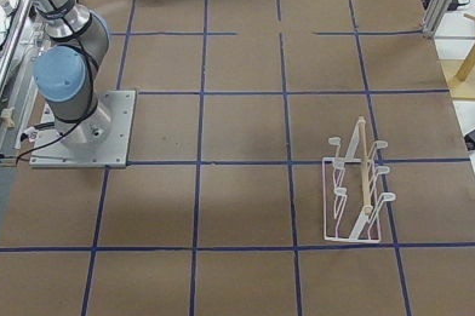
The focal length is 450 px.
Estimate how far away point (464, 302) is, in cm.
99.2
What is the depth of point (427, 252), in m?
1.051
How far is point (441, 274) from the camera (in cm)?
102.6
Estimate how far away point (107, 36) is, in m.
1.155
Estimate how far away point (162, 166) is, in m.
1.177
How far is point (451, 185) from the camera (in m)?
1.135
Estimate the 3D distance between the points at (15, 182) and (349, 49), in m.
1.035
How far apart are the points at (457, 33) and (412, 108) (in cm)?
46.1
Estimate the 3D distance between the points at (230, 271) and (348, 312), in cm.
27.6
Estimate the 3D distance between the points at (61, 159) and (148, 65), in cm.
38.9
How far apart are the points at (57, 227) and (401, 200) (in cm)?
85.2
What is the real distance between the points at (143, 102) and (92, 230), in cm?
40.7
